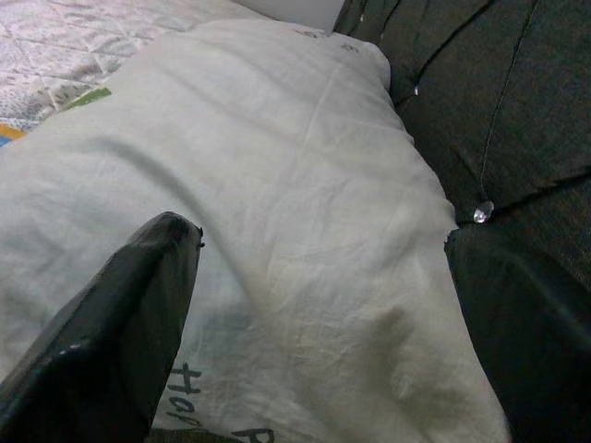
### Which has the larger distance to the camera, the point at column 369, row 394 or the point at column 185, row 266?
the point at column 369, row 394

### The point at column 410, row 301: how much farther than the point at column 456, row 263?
around 3.1 inches

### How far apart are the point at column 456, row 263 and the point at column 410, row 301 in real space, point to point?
around 3.3 inches

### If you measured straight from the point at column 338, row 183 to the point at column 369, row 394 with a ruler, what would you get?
around 4.2 inches

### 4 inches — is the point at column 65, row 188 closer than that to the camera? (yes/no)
no

